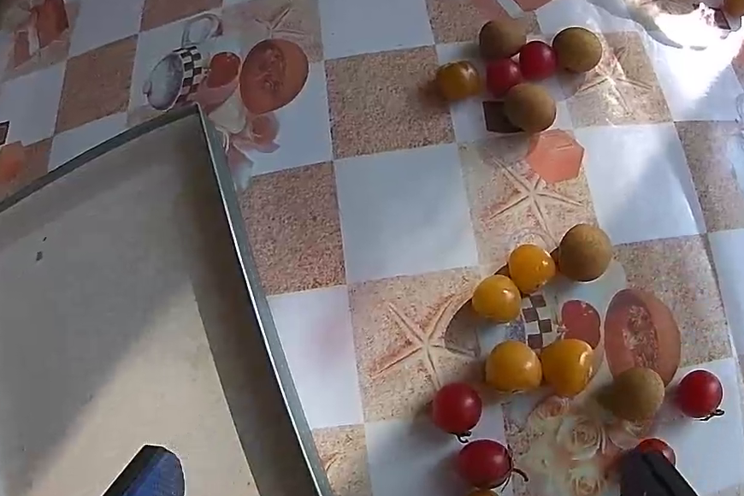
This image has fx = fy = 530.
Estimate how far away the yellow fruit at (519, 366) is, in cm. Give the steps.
Actual size ≈ 2.4 cm
Edges: (485, 366), (540, 366)
Size in the image = 540 − 485 = 55 px
Depth = focal length × actual size / size in the image = 530 × 2.4 / 55 = 23.1 cm
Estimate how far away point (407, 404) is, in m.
0.239
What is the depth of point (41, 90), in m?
0.292
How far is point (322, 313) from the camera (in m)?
0.250
